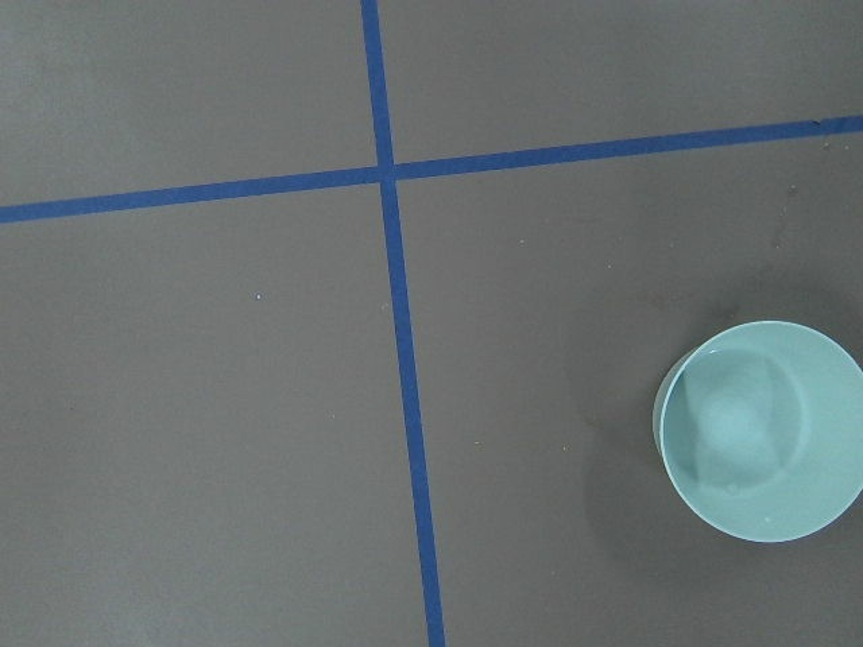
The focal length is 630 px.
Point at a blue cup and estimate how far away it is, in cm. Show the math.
Pixel: (759, 410)
Endpoints: (757, 322), (757, 541)
Size in the image = 541 - 322 = 219 px
True size ≈ 12.2 cm
Distance = focal length × true size / size in the image = 630 × 12.2 / 219 = 35.1 cm
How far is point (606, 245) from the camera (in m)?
0.388
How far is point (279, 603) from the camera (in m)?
0.388
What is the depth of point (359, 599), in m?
0.388
